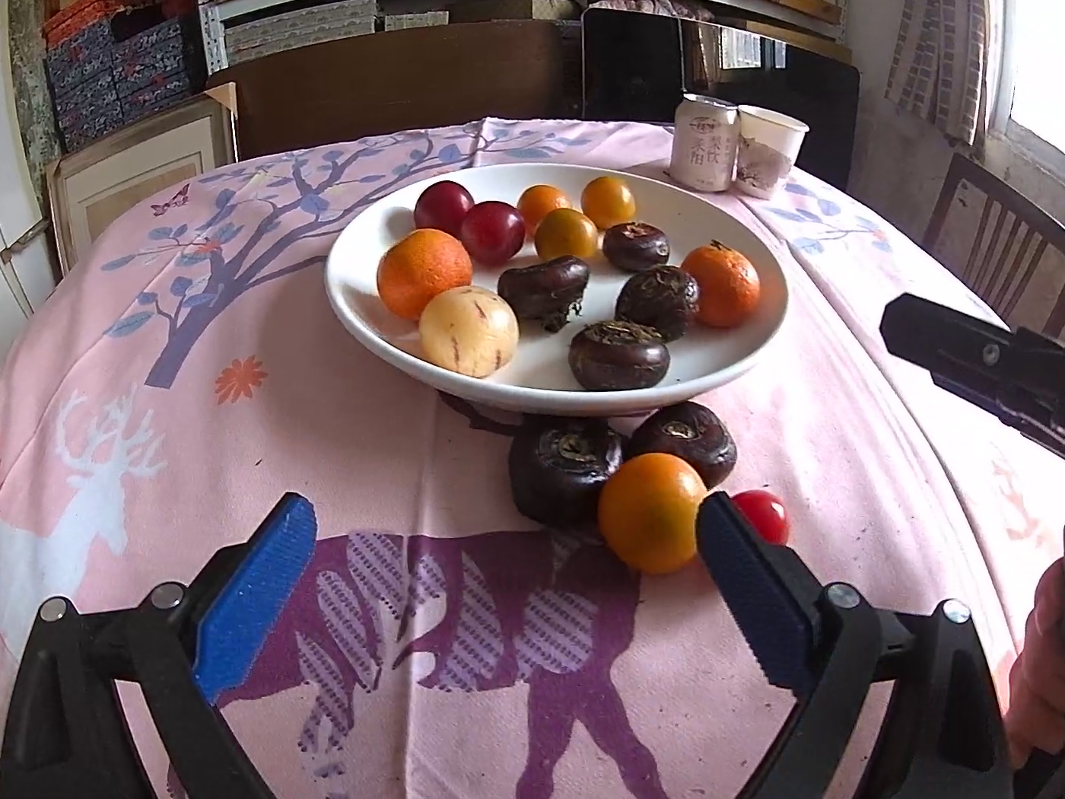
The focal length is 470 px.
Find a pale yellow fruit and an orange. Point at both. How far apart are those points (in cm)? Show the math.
Pale yellow fruit: at (470, 329), depth ≈ 18.2 cm
Orange: at (427, 260), depth ≈ 20.3 cm
Difference in the image plane ≈ 3.9 cm
Depth difference = 20.3 - 18.2 = 2.1 cm
Total distance = sqrt(difference in the image plane^2 + depth difference^2) = sqrt(3.9^2 + 2.1^2) = 4.4 cm
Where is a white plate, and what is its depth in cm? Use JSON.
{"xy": [660, 202], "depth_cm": 31.6}
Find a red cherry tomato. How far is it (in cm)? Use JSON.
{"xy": [761, 507], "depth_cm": 12.9}
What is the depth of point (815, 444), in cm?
17.9
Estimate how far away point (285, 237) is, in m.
0.33
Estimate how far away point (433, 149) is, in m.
0.46
